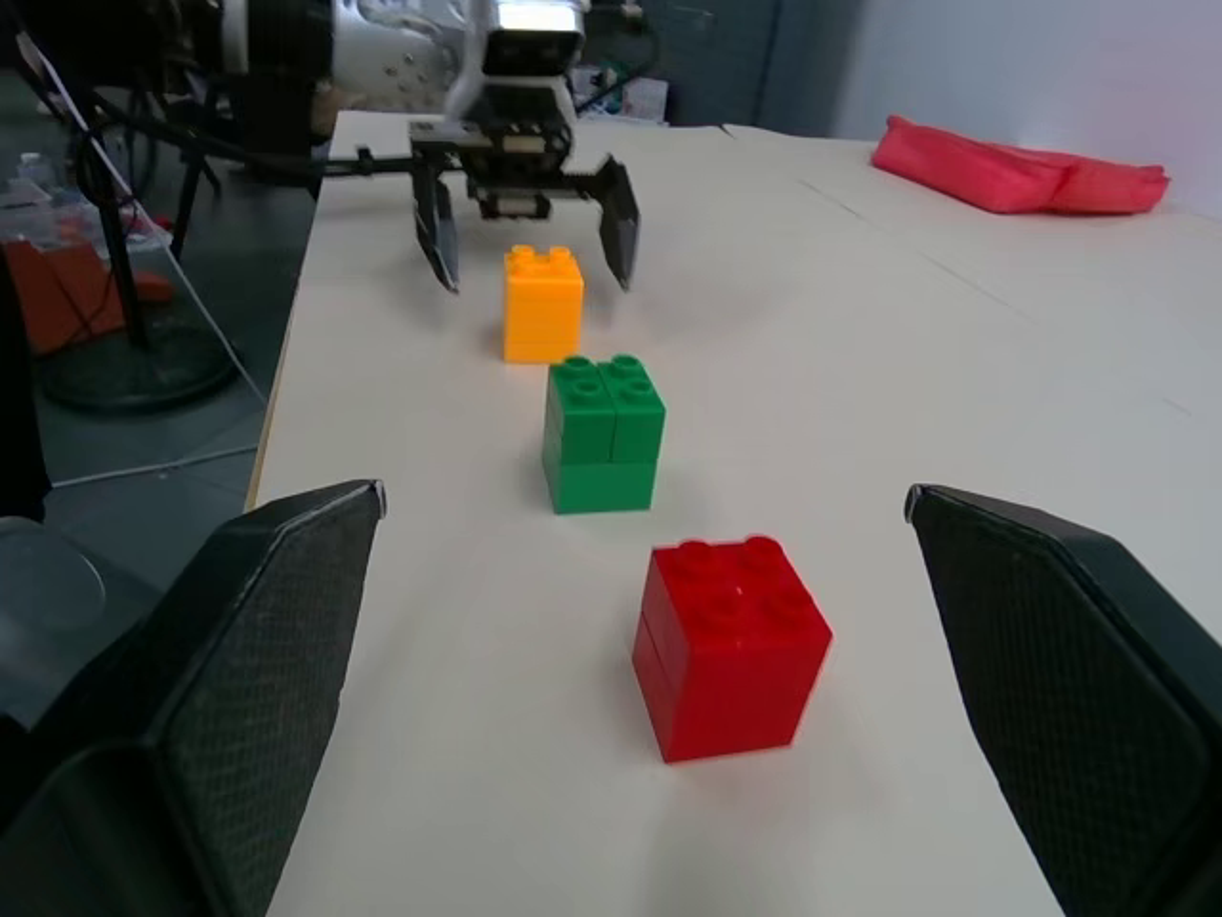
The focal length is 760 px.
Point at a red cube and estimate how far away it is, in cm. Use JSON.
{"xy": [732, 646], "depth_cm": 14.3}
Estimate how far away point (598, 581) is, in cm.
20.7
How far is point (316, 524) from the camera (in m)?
0.080
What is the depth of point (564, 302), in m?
0.297
